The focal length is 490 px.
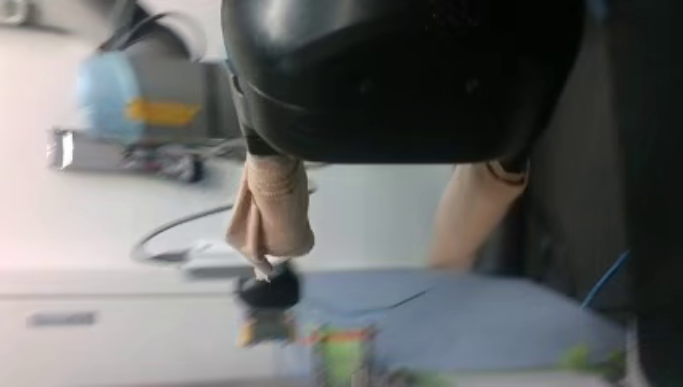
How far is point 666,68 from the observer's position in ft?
2.181

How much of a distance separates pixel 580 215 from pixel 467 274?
12.09 inches

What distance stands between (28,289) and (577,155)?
117.1 centimetres

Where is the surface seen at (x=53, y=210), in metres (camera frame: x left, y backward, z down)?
(0.706, -1.184, 0.004)

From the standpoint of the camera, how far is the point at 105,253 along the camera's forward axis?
3.996 ft

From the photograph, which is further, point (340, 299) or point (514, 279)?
point (514, 279)

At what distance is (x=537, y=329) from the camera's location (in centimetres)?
91.4

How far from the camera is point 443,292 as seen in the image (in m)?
1.095

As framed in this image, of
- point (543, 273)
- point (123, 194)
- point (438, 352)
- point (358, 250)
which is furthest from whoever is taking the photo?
point (358, 250)

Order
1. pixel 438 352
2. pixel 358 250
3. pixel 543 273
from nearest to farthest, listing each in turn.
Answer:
pixel 438 352 → pixel 543 273 → pixel 358 250

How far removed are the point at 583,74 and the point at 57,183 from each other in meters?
1.234

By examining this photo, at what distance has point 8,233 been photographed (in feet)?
3.780

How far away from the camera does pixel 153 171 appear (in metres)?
1.256

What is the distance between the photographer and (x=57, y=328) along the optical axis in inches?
37.23

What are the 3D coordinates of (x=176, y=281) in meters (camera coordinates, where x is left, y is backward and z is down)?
(0.382, -1.099, 0.162)

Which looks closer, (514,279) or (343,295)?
(343,295)

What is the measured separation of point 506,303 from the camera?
104.0 centimetres

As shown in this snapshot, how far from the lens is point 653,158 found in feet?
2.218

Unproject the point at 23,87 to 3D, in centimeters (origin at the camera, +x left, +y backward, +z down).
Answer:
(77.1, -116.7, -28.8)

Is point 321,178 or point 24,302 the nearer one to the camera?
point 24,302

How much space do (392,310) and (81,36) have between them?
0.999m

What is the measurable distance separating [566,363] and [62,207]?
3.755ft

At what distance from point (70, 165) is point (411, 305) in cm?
88.1
